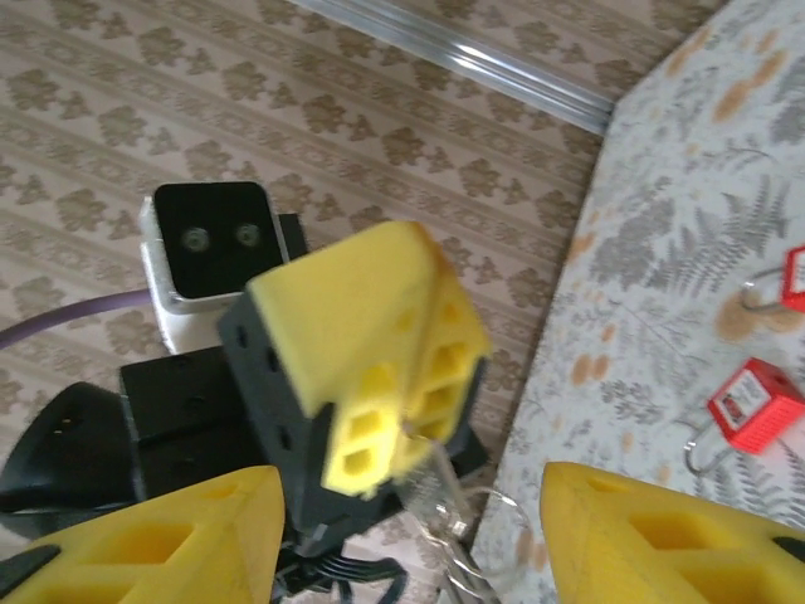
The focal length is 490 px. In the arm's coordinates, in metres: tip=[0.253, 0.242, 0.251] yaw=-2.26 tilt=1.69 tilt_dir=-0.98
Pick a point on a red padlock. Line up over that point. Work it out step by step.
Red padlock: pixel (756, 405)
Where the gripper would land: (412, 488)
Error right in the picture ≈ 0.031 m
Error up in the picture ≈ 0.191 m
Picture right, in the arm's axes = (cos(yaw), sin(yaw)) = (cos(-2.26), sin(-2.26)) = (-0.636, -0.772)
Picture up, in the arm's axes = (-sin(yaw), cos(yaw)) = (0.772, -0.636)
Move = error right × picture right + error up × picture up = 0.031 × (-0.636, -0.772) + 0.191 × (0.772, -0.636) = (0.128, -0.145) m
Target = tip + move = (0.253, 0.242) + (0.128, -0.145) = (0.381, 0.097) m
Distance to move = √(0.128² + (-0.145)²) = 0.193 m
Lined up before the move (within 0.02 m)? 0.193 ≥ 0.02, so no
